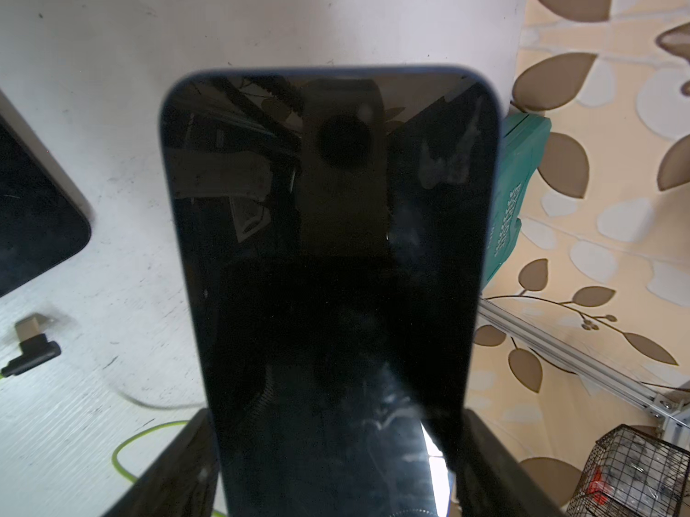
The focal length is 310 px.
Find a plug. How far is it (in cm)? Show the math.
Location: (39, 349)
Endpoints: (15, 330), (34, 367)
Size in pixels = √((34 - 15)² + (367 - 330)²) = 42 px
Real size ≈ 1.9 cm
Distance = focal length × real size / size in pixels = 310 × 1.9 / 42 = 14.0 cm
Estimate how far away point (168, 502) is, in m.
0.067
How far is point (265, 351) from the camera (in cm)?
8.2
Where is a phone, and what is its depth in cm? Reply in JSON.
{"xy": [388, 163], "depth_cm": 6.8}
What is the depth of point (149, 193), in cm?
15.8
